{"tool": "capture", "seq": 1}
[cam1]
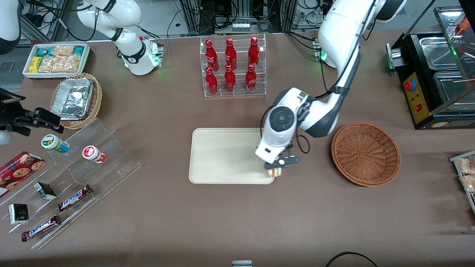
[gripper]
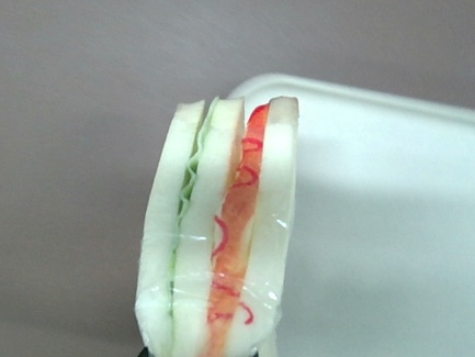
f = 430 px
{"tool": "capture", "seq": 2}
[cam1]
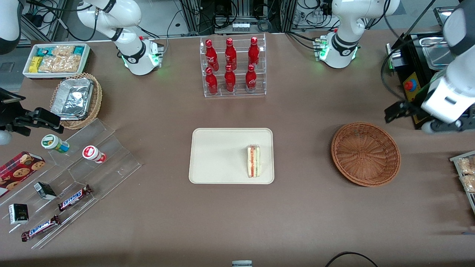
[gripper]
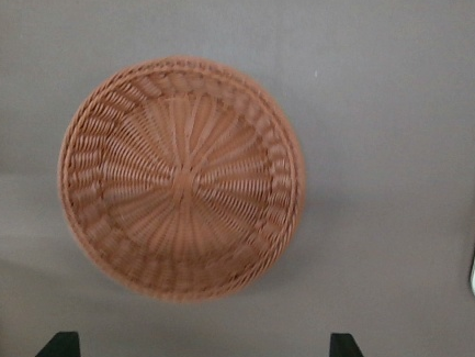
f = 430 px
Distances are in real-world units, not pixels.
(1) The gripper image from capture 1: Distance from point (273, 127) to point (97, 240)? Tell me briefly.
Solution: About 174 mm, straight-line.
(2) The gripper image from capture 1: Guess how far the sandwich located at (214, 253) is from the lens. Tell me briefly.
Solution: About 120 mm from the camera.
